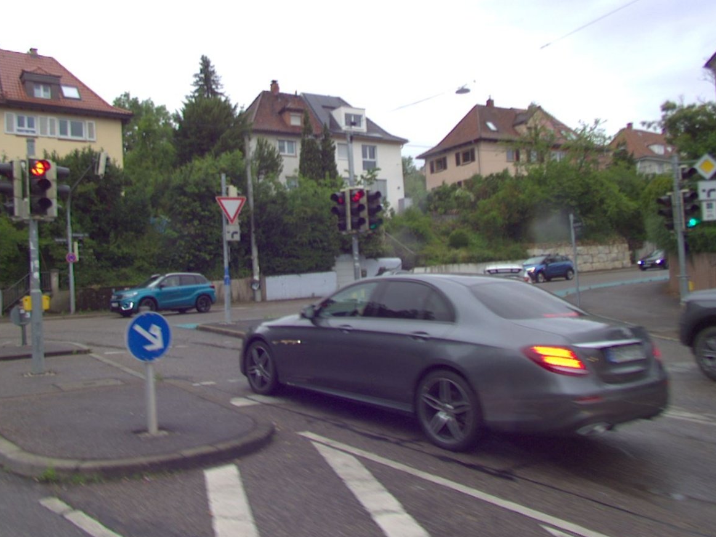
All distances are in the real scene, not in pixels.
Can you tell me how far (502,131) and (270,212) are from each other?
1504 inches

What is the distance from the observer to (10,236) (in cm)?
2580

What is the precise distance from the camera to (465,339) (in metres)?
5.17

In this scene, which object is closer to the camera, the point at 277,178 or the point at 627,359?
the point at 627,359

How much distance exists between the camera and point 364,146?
52789 millimetres

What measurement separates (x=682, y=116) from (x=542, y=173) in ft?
121

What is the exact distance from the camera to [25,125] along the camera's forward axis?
36247 millimetres

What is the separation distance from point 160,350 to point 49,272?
18.9 metres

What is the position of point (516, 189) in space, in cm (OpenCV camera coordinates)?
(1310, -650, 5331)

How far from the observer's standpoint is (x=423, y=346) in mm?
5563

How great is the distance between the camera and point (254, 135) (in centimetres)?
4681

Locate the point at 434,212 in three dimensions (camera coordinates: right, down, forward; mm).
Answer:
(7030, -5039, 58310)

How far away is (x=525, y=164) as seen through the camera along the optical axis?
55.3 m

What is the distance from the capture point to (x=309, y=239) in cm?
3646

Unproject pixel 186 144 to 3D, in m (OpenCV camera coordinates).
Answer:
(-11.99, -8.42, 41.77)

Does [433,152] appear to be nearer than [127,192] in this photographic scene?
No

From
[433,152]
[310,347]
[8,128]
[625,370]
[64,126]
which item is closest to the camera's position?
[625,370]

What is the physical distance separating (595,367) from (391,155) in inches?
2001

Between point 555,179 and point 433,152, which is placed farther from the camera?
point 433,152

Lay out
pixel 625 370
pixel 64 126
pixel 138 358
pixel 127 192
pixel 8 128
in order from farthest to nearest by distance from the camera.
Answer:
pixel 64 126 → pixel 8 128 → pixel 127 192 → pixel 138 358 → pixel 625 370

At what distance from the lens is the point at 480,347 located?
16.4 feet

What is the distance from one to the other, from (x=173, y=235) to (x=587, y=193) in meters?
37.4

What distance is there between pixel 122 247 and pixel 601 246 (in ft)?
133
